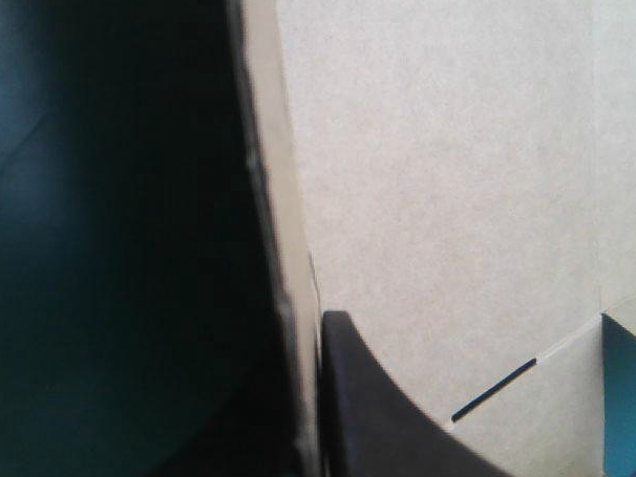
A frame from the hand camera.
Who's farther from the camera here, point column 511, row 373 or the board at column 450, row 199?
Probably point column 511, row 373.
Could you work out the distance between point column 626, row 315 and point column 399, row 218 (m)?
~0.168 metres
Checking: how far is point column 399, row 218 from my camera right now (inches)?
Depth: 7.7 inches.
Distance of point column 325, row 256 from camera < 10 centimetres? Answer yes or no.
No
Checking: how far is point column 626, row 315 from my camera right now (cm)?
Approximately 28.4 centimetres.
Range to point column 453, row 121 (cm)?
I'd estimate 20.2 centimetres.
